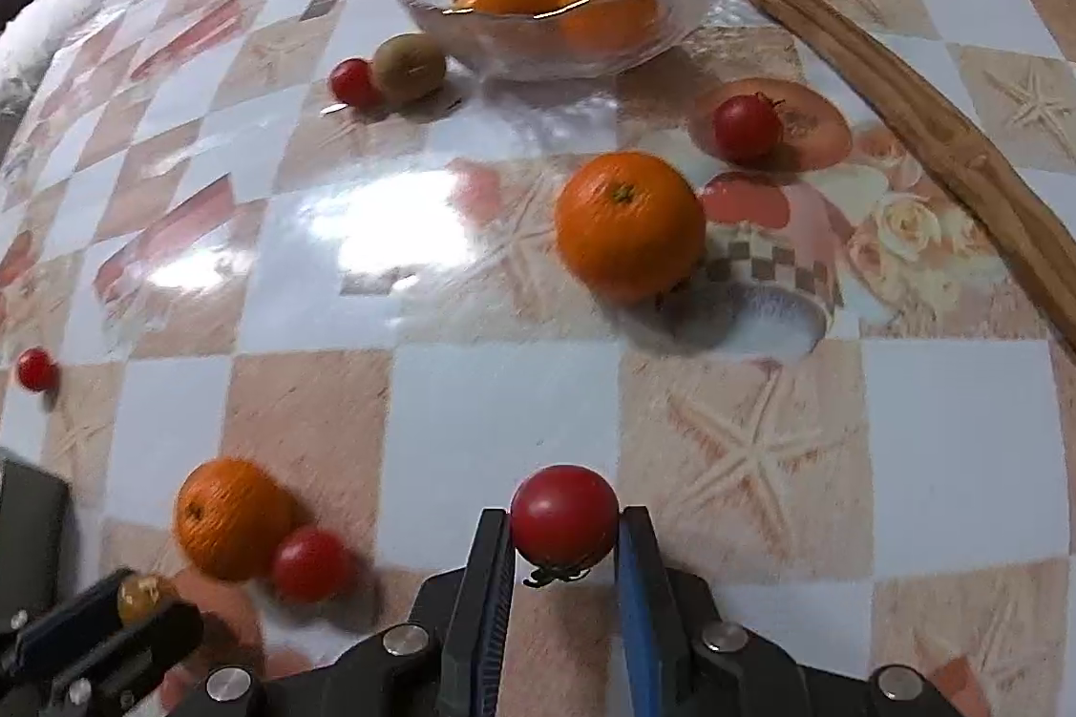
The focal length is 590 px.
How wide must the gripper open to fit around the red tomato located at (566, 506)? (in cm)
I'd put it at 2.1 centimeters.
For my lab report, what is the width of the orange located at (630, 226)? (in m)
Probably around 0.037 meters.
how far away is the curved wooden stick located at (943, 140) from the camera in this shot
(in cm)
Close to 14.2 centimeters.
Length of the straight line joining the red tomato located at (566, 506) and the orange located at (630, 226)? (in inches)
Approximately 2.6 inches.
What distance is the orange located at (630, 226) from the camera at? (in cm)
Roughly 13.2 centimeters from the viewpoint.
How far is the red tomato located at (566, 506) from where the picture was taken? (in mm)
About 110 millimeters from the camera.
